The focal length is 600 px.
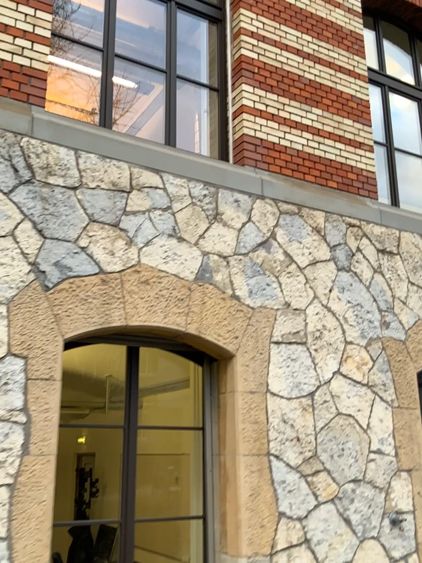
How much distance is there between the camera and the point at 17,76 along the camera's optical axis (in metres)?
4.19

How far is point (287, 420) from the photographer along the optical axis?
4548mm

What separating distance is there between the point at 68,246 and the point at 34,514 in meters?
1.66

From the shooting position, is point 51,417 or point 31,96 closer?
point 51,417

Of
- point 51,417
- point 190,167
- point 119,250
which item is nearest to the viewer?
point 51,417

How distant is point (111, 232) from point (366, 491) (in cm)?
282

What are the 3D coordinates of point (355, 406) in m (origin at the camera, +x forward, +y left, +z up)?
(4.93, -1.17, -1.01)

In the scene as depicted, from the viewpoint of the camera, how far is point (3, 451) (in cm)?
344

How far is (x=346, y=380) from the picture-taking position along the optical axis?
4948mm

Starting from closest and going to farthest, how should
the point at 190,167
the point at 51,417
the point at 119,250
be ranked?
the point at 51,417 → the point at 119,250 → the point at 190,167

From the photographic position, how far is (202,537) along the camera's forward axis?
4.63 meters

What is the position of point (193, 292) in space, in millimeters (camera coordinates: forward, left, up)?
(4382, 128, -81)

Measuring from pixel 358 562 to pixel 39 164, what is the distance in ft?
12.2

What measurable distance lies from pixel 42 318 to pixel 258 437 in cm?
174

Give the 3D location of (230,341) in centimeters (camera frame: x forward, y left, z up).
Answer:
(443, -14, -44)

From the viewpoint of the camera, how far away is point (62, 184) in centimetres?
404

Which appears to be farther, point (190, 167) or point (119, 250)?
point (190, 167)

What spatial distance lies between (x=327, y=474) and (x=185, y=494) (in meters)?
1.16

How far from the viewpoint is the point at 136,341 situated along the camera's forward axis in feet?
13.9

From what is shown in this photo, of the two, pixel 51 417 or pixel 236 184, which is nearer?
pixel 51 417

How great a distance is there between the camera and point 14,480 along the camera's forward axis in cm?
343

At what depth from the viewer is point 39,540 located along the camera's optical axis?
3.42 meters

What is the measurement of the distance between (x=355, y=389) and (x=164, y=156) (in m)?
2.42
